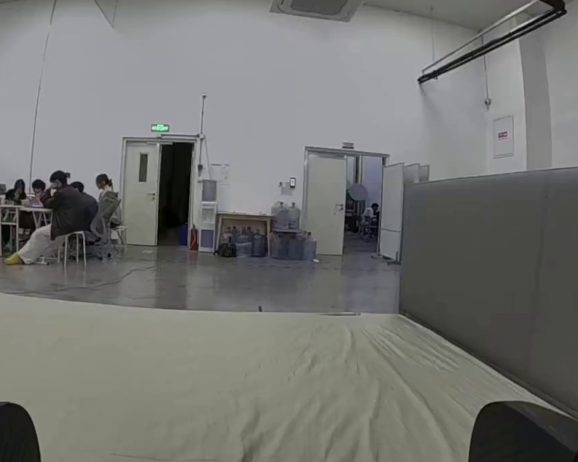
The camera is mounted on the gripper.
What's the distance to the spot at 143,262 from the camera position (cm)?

540.6

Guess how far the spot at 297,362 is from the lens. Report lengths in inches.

36.5

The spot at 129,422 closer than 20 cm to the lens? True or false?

false

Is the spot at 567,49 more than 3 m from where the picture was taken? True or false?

true

